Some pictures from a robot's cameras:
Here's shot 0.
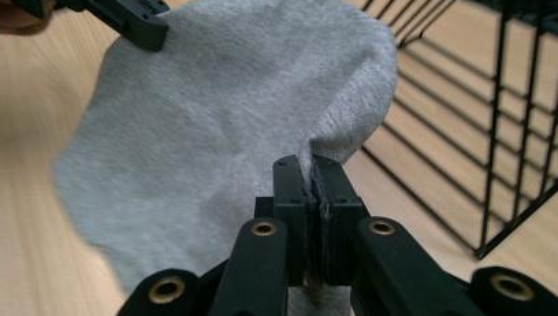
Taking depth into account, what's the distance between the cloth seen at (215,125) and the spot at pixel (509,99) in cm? 26.9 centimetres
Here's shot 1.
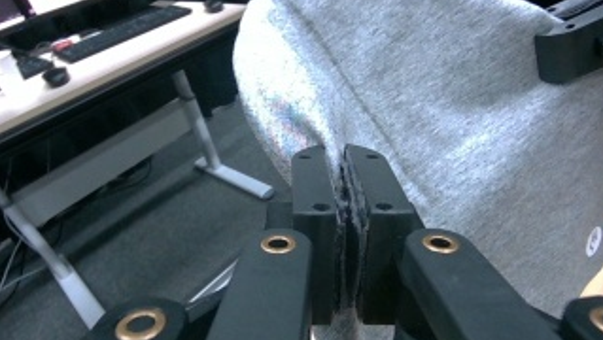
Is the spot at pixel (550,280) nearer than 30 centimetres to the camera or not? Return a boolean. True
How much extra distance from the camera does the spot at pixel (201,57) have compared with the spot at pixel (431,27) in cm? 98.4 centimetres
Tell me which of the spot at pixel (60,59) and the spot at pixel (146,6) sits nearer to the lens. The spot at pixel (60,59)
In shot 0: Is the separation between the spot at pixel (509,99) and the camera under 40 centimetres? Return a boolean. True
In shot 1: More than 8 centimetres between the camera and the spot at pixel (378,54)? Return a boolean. True
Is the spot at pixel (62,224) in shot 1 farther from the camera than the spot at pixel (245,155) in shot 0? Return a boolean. True
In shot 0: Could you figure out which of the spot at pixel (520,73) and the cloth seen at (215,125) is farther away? The spot at pixel (520,73)
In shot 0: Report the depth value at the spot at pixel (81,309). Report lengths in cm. 18.4 centimetres
